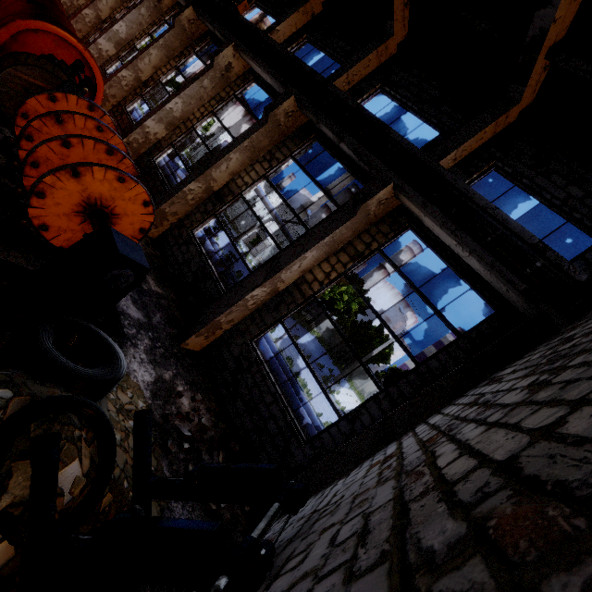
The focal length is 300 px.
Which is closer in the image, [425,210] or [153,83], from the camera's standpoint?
[425,210]

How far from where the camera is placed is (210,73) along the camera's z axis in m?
11.2

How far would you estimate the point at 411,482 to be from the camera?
203 cm

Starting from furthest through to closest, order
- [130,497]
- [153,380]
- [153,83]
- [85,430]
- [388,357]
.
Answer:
[388,357]
[153,83]
[153,380]
[130,497]
[85,430]

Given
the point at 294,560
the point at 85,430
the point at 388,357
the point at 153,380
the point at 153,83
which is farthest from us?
the point at 388,357

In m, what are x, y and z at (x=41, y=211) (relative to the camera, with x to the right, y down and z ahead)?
(-4.21, -1.40, 4.89)

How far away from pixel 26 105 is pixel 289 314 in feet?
22.8

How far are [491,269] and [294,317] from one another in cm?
2861

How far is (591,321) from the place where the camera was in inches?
146

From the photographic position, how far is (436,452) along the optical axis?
7.82 ft

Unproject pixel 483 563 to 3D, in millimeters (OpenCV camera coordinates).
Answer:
(509, 727, 804)

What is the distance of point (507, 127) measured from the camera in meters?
7.49

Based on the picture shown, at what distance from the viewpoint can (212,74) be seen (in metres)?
11.3

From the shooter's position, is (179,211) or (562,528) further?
(179,211)

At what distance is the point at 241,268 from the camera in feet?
83.2

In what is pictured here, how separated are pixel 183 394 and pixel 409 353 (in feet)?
16.1

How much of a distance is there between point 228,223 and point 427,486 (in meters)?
39.7

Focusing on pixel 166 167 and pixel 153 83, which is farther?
pixel 166 167

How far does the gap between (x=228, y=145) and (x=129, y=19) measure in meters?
13.0

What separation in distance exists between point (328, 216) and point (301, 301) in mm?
2554

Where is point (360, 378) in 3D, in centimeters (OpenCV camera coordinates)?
(1008, 1298, 4641)

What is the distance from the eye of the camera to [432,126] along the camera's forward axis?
835 cm

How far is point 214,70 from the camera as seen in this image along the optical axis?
1120cm
